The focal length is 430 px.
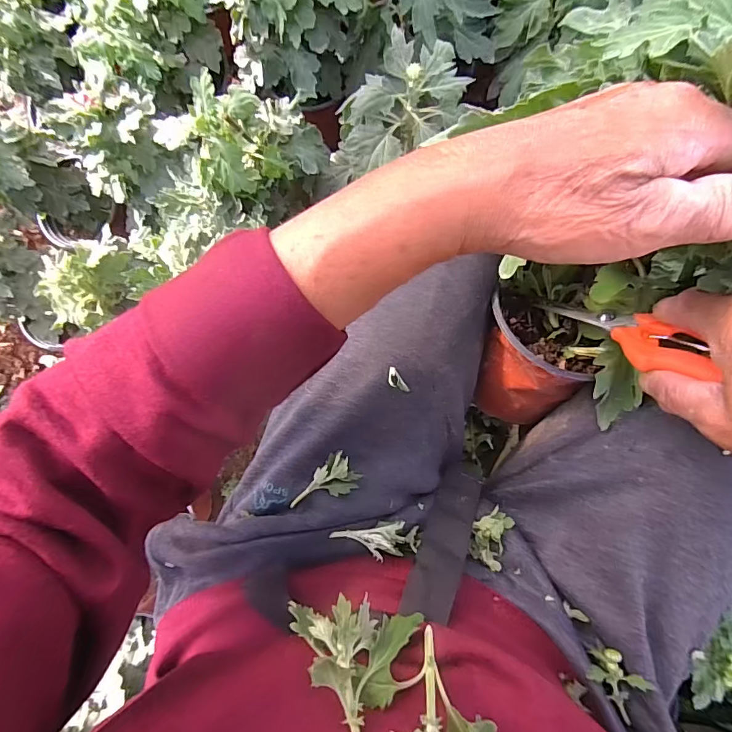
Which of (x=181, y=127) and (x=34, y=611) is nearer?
(x=34, y=611)

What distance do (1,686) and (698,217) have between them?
0.29 metres

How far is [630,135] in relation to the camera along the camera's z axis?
0.15m

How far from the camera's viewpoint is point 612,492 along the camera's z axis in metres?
0.29

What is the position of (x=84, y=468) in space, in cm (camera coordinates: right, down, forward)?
(-11.5, 4.2, 17.5)

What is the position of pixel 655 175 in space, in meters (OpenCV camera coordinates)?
(0.099, -0.065, 0.148)

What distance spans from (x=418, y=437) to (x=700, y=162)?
219 millimetres

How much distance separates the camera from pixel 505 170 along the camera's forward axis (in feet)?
0.49

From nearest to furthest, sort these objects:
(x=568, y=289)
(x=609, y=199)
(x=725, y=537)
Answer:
1. (x=609, y=199)
2. (x=725, y=537)
3. (x=568, y=289)

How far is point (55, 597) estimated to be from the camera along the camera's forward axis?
169 millimetres

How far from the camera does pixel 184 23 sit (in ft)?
1.80

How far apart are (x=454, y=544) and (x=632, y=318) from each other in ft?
0.63

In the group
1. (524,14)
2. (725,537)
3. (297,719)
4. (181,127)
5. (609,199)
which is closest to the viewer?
(609,199)

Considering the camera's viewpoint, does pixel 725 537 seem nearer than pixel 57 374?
No

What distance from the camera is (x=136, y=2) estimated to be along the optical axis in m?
0.51

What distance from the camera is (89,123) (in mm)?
448

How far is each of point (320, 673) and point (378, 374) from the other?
0.555ft

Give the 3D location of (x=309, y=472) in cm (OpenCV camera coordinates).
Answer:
(-4.0, 7.6, 30.7)

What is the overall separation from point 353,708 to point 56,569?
0.498 ft

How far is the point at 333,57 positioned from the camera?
0.58 metres

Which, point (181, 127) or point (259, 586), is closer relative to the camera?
point (259, 586)

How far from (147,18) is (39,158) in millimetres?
217

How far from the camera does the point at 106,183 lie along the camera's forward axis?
50.2 cm
